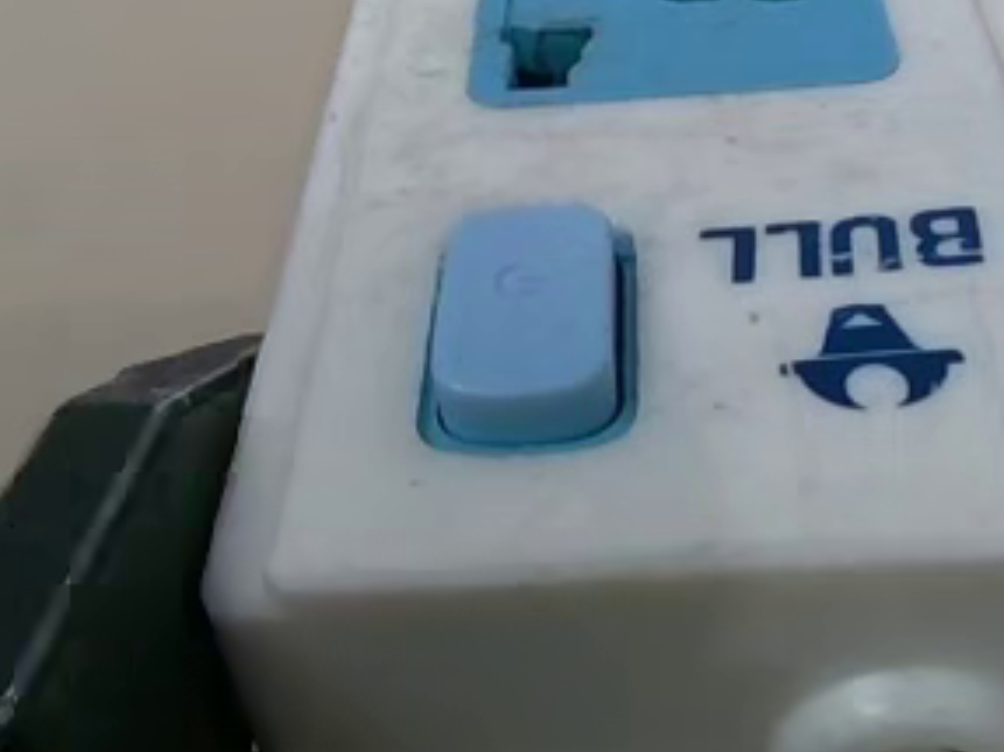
[request] I'm about to grab the small blue switch seen at [526, 344]. How wide is it (mm)?
[reply] 11 mm.
[request] Distance of the small blue switch seen at [526, 344] from the lens (mm)?
[reply] 79 mm.
